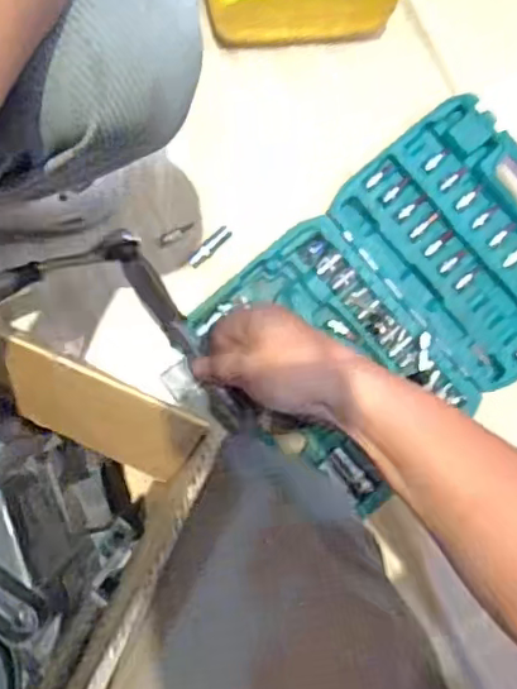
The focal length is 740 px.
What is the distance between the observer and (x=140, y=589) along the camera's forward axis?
1.761 ft

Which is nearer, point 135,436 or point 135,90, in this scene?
point 135,90

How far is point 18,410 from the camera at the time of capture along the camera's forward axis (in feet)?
1.60

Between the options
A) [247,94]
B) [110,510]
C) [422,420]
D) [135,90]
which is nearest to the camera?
[135,90]

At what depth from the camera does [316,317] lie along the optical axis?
724 mm

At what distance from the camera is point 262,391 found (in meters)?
0.49

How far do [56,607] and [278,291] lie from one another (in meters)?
0.40

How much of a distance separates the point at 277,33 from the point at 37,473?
0.51 m

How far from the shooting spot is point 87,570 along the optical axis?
0.46 metres

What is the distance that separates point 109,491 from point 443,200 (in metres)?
0.44

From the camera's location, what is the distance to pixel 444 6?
0.80 m

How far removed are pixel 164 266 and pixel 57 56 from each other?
0.45 metres

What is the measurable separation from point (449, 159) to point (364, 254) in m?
0.14

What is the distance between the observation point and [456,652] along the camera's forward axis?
72.5 cm

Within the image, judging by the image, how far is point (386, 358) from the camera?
0.72 m

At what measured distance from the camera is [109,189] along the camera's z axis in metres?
0.69

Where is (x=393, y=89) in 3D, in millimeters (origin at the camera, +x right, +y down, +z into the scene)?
(143, -272, 794)

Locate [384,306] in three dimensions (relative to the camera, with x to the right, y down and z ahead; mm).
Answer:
(120, -37, 719)

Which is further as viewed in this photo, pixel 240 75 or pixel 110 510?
pixel 240 75

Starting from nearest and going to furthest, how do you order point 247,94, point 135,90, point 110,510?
point 135,90 < point 110,510 < point 247,94

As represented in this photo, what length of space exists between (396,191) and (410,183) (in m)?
0.02

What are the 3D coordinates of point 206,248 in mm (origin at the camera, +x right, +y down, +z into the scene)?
(-51, -94, 725)

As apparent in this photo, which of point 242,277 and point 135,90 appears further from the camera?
point 242,277
